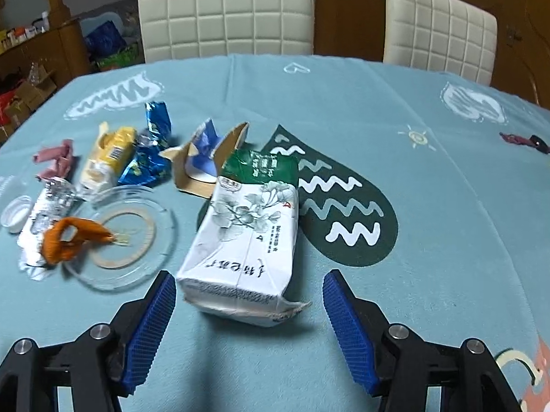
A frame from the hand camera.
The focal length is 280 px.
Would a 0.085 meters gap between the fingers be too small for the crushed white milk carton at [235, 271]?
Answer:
no
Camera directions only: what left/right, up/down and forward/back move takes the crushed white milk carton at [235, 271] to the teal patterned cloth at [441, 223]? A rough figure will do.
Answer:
0.16 meters right; 0.02 meters up; 0.06 meters forward
